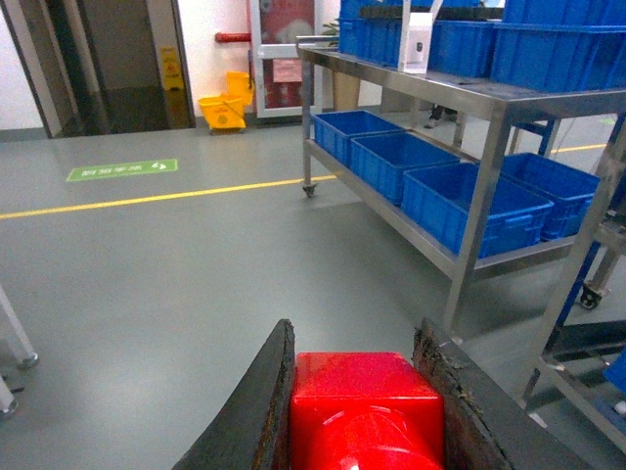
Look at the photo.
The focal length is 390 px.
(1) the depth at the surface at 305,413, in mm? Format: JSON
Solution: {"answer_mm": 80}
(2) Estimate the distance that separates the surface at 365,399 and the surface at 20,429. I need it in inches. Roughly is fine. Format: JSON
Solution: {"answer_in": 60}
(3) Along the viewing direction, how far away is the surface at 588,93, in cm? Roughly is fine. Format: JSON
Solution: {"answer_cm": 104}
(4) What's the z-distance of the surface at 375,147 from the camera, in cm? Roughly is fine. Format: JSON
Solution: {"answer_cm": 197}
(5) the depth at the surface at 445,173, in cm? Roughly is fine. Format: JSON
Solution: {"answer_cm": 160}
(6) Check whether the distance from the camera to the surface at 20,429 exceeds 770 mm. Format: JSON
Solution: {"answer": true}
